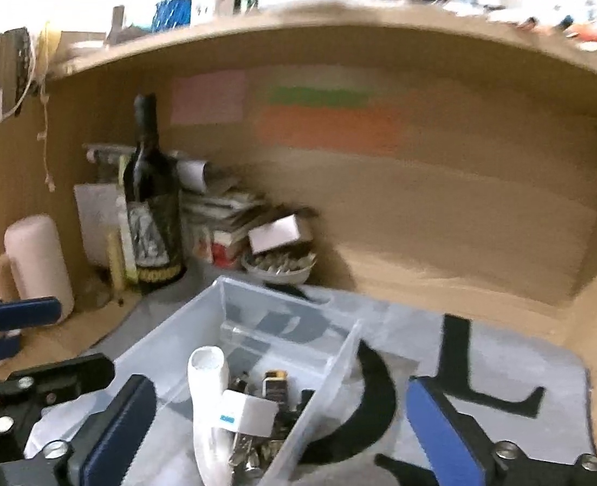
Question: I want to know how far the surface at [377, 313] is from the camera. In cm, please. Tell me briefly.
Answer: The camera is 43.7cm from the surface at [377, 313].

Question: I'd like the distance from the camera to the surface at [429, 237]. In cm, please. Tell me briefly.
Answer: The camera is 46.6cm from the surface at [429, 237].

Question: Find the distance between the surface at [449, 334] and the camera. In cm, please. Tell me briefly.
Answer: Close to 39.8cm.

Question: Please tell me the depth of the surface at [254, 233] as seen from the camera. In cm, please. Tell me briefly.
Answer: Estimated at 48.1cm.

Question: How far away from the viewer does the surface at [397, 282] sit? In cm, please. Tell me briefly.
Answer: 50.5cm.

